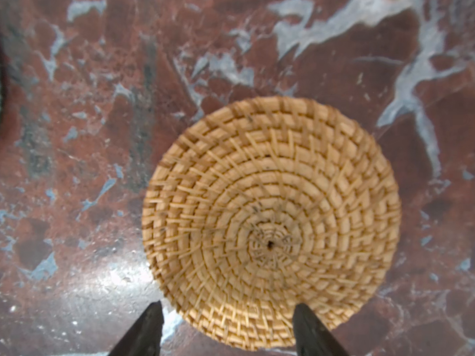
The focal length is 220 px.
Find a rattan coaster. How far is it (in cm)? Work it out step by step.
Pixel: (271, 221)
Opposite edges: (151, 269), (392, 171)
Size in pixels = sqrt((392 - 151)^2 + (269 - 171)^2) = 260 px
Physical size ≈ 10.5 cm
Depth = focal length * physical size / size in pixels = 220 * 10.5 / 260 = 8.9 cm
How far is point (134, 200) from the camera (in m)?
0.094
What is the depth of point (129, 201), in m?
0.094
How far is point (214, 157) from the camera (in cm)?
8.4
